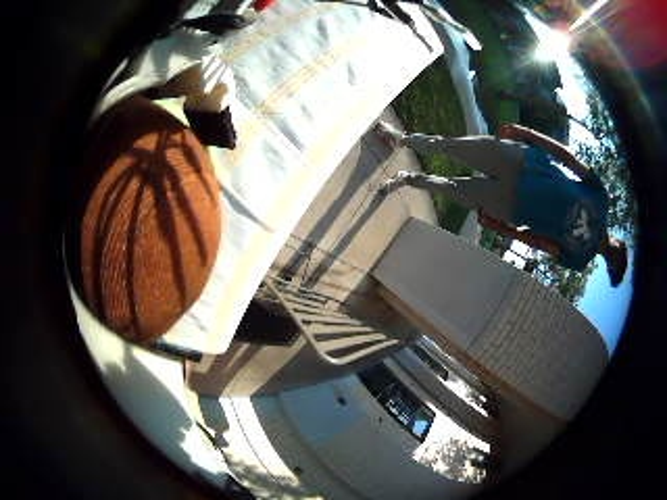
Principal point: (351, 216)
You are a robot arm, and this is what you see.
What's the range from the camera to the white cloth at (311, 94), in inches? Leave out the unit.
4.5
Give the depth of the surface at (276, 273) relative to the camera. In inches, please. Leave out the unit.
37.9
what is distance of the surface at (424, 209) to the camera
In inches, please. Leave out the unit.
70.7
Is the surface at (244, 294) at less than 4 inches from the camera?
No
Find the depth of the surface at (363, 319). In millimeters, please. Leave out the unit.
2030
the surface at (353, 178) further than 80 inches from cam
No
